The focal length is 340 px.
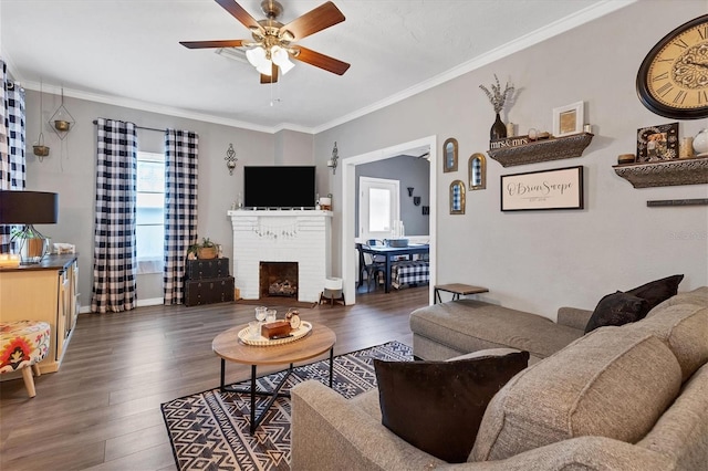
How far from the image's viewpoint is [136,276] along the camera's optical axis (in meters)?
4.88

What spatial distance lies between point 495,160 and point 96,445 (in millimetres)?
3593

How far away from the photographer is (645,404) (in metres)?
0.72

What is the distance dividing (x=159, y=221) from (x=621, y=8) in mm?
5673

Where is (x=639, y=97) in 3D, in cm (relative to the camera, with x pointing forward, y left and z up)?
(236, -197, 95)

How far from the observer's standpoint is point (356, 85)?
159 inches

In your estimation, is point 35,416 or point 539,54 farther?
point 539,54

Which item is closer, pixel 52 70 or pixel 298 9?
pixel 298 9

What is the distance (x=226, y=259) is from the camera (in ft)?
17.3

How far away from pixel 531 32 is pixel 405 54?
108 cm

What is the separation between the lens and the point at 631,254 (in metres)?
2.44

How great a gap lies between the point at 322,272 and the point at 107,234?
9.67 ft

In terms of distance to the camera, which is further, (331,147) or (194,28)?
(331,147)

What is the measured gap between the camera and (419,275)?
6703 millimetres

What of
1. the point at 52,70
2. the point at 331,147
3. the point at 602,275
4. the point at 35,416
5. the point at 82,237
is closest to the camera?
the point at 35,416

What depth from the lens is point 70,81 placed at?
4016 millimetres

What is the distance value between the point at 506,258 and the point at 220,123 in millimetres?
4674

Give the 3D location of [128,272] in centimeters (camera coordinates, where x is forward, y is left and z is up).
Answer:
(467, 307, -51)

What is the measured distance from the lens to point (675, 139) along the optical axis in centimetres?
220

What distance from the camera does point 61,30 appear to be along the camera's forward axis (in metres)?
2.94

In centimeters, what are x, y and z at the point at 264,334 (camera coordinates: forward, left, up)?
(228, 59, -66)

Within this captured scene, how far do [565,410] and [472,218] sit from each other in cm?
298

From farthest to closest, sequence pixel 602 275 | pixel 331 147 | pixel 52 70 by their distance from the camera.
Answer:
1. pixel 331 147
2. pixel 52 70
3. pixel 602 275
